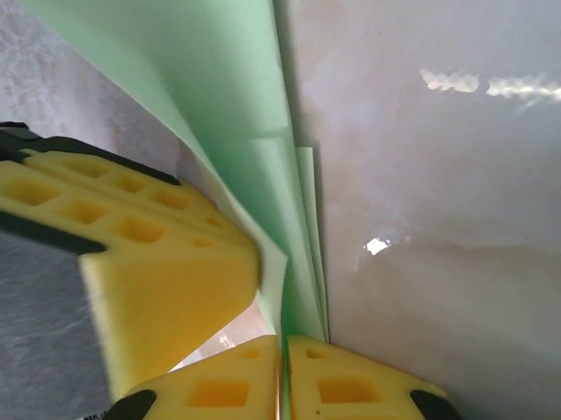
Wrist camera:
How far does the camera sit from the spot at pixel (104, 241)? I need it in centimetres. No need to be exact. 7 cm
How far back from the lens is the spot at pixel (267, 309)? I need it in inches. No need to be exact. 4 in
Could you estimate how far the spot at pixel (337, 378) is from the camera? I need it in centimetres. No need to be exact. 7 cm
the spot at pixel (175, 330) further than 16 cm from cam nope
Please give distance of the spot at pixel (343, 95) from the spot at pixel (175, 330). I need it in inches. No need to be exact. 2 in
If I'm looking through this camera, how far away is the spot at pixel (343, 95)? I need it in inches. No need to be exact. 3 in
